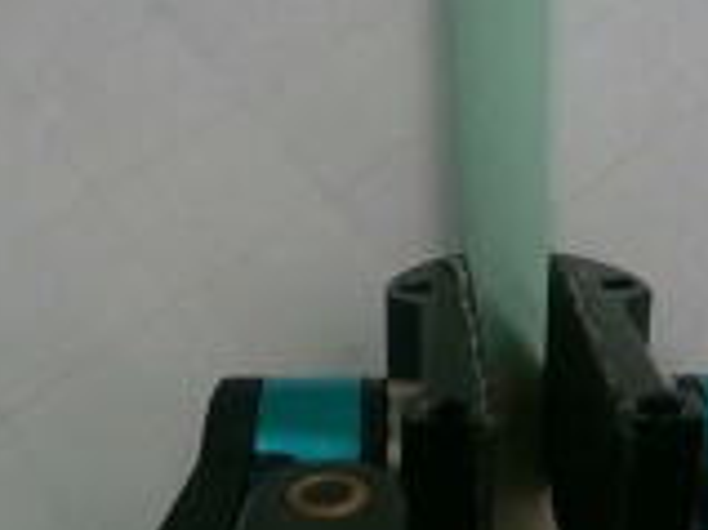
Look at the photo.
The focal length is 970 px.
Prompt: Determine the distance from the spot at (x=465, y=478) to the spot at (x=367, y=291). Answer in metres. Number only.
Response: 0.050

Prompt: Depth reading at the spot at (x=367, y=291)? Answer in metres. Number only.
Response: 0.120

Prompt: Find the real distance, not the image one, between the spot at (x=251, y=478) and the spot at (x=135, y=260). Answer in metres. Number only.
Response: 0.052

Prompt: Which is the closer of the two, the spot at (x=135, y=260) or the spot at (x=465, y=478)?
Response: spot at (x=465, y=478)

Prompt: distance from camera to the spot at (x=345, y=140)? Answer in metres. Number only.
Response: 0.130

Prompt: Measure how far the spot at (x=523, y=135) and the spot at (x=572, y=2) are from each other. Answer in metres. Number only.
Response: 0.025

